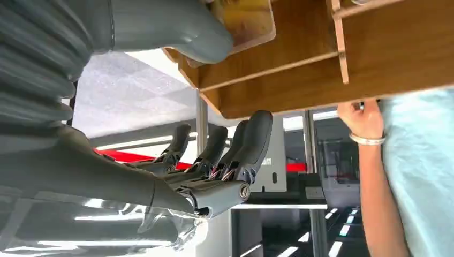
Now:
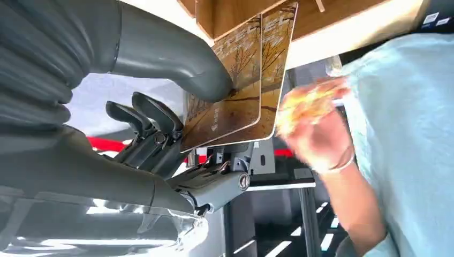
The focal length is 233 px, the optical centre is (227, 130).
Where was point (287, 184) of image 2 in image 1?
[297, 204]
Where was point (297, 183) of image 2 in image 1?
[308, 204]
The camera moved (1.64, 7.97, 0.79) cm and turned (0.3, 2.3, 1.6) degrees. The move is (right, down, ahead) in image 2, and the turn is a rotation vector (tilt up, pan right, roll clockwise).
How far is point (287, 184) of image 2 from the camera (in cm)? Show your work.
Same point in image 1: (297, 204)
Lens distortion: small
Without the rotation = (297, 204) rotated by (-0.3, -2.3, -1.6) degrees = (289, 203)
Parallax in y = 203 - 184 = 19 px
Pixels from centre = 203 - 130 = 73 px
Depth = (focal length × move down - pixels from centre × move ahead) / parallax = (233 × 7.97 - 73 × 0.79) / 19 = (1857.01 - 57.67) / 19 = 1799.34 / 19 = 94.7 cm
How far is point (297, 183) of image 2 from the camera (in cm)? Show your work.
Same point in image 1: (308, 204)
Lens distortion: small
Without the rotation = (308, 204) rotated by (-0.3, -2.3, -1.6) degrees = (300, 202)
Parallax in y = 202 - 183 = 19 px
Pixels from centre = 202 - 130 = 72 px
Depth = (focal length × move down - pixels from centre × move ahead) / parallax = (233 × 7.97 - 72 × 0.79) / 19 = (1857.01 - 56.88) / 19 = 1800.13 / 19 = 94.7 cm
